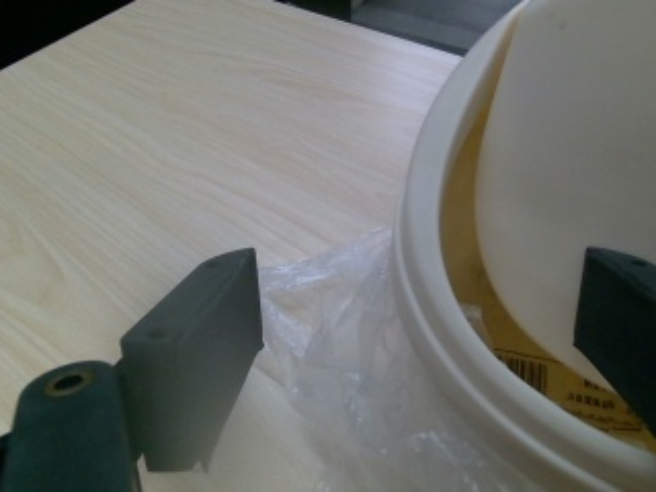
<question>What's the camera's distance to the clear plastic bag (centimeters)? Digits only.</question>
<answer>24</answer>
